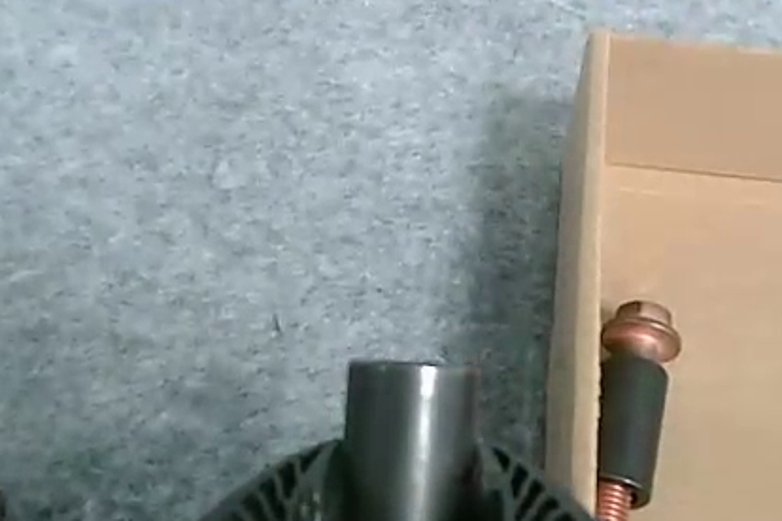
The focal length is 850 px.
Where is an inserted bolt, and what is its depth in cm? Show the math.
Location: (639, 340)
Edges: (635, 507), (642, 301)
Span in the image = sqrt((642 - 635)^2 + (507 - 301)^2) = 206 px
Real span ≈ 5.1 cm
Distance = focal length * real span / span in the image = 850 * 5.1 / 206 = 21.0 cm
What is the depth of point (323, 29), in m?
0.296
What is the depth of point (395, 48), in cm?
29.3
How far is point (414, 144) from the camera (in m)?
0.268
